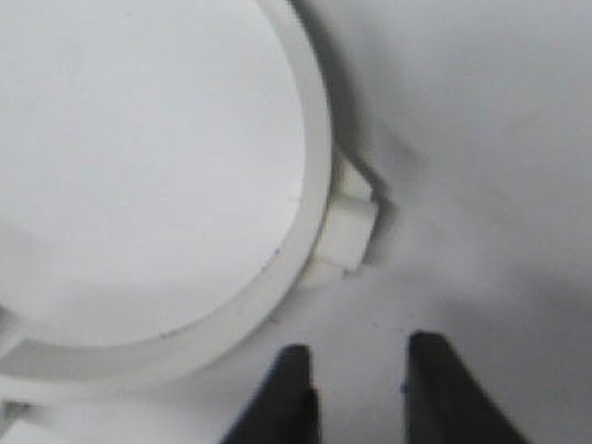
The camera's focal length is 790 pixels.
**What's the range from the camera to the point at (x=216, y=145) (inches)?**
The camera is 7.4in from the point at (x=216, y=145).

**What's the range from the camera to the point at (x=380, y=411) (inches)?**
The camera is 7.8in from the point at (x=380, y=411).

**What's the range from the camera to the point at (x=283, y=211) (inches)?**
The camera is 7.5in from the point at (x=283, y=211).

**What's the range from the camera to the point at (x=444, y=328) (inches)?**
The camera is 7.6in from the point at (x=444, y=328).

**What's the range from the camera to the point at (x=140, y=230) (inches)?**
The camera is 7.6in from the point at (x=140, y=230).

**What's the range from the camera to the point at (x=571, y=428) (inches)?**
The camera is 7.7in from the point at (x=571, y=428).

